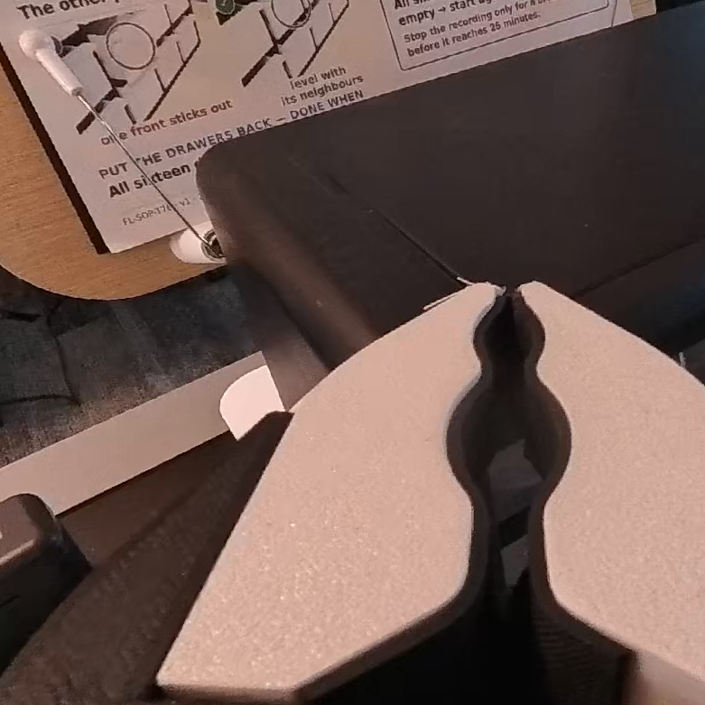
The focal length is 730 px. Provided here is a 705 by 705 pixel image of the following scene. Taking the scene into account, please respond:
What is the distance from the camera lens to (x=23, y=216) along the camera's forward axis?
305mm

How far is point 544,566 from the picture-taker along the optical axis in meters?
0.072

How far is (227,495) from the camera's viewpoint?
0.290 feet

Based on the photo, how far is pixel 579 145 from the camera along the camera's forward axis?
19.3 centimetres

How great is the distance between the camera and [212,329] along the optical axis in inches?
74.33

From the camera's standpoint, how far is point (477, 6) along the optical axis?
1.099ft

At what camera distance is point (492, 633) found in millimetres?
180
